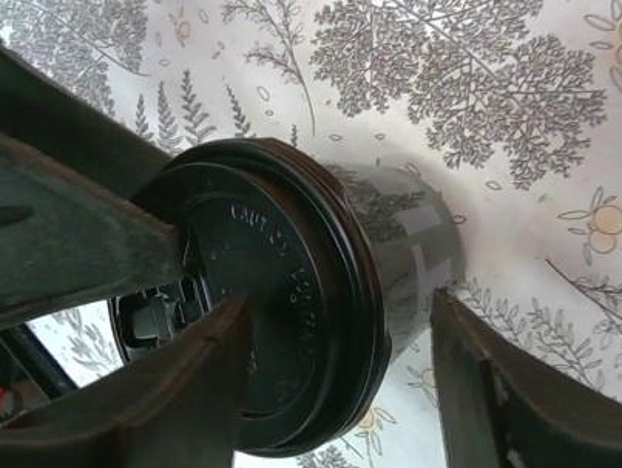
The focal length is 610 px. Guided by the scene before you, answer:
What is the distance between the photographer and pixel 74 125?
22.3cm

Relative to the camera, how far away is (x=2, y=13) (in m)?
0.391

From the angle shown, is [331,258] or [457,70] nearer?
[331,258]

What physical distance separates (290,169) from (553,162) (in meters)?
0.102

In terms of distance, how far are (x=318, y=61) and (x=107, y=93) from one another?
5.69 inches

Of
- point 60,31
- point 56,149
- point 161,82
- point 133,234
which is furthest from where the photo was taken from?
point 60,31

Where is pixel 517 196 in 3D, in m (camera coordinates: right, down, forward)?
(0.073, -0.013, 0.210)

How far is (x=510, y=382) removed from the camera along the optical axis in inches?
3.48

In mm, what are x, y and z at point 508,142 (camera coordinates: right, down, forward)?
(70, -32, 210)

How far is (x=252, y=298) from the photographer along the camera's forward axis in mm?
154

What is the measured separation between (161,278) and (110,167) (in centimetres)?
9.8

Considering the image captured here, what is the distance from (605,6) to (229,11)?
0.534 ft

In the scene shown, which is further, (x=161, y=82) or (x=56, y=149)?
(x=161, y=82)

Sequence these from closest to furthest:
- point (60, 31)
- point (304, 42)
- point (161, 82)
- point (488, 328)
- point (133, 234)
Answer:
1. point (488, 328)
2. point (133, 234)
3. point (304, 42)
4. point (161, 82)
5. point (60, 31)

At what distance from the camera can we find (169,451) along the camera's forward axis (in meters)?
0.082

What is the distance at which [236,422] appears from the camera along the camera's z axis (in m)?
0.128

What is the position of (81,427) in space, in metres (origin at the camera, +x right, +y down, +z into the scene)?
(-0.027, 0.022, 0.072)

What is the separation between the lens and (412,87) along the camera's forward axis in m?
0.228

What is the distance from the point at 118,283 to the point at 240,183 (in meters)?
0.037

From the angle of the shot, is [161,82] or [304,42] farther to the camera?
[161,82]

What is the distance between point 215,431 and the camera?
0.109m

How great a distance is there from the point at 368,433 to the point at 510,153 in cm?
13.6

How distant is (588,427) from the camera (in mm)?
69
